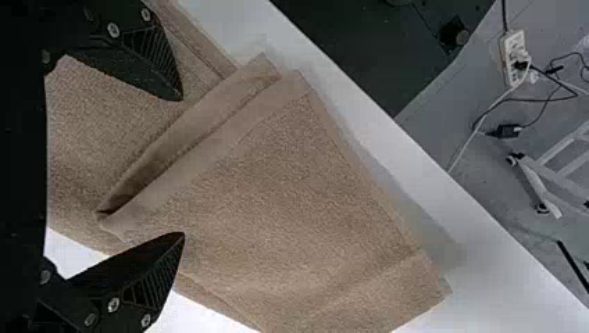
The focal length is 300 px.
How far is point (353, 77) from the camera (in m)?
0.68
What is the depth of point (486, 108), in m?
1.19
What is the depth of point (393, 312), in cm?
32.1
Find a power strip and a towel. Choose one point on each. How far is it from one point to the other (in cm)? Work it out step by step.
Power strip: at (511, 42), depth ≈ 103.4 cm
Towel: at (306, 261), depth ≈ 27.0 cm
Gap across the image ≈ 89.2 cm
Depth gap = 103.4 - 27.0 = 76.4 cm
Straight-line distance = √(gap across the image² + depth gap²) = √(89.2² + 76.4²) = 117.4 cm
